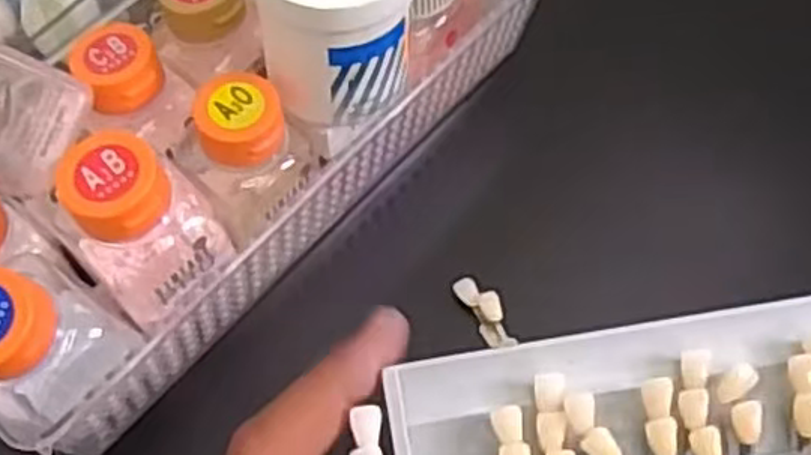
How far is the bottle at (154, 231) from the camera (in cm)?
30.7
